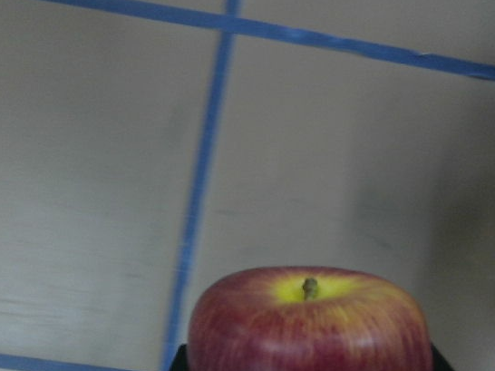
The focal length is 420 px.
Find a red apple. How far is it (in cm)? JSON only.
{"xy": [334, 351], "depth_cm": 9.8}
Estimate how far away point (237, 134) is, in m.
0.28
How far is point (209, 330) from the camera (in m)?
0.11
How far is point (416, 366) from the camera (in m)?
0.11
